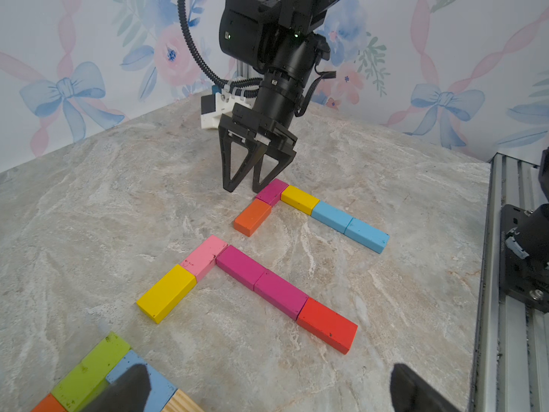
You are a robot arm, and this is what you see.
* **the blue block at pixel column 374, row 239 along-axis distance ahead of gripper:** 25.5 cm.
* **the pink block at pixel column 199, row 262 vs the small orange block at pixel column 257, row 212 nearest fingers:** The pink block.
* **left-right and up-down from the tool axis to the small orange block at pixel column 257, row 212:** 2.0 cm to the left, 6.3 cm down.
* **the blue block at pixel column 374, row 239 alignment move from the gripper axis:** 15.0 cm to the right, 8.8 cm down.
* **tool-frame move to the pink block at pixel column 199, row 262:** 8.9 cm to the left, 8.8 cm down, 20.1 cm forward.
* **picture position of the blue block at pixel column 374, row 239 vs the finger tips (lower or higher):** Higher.
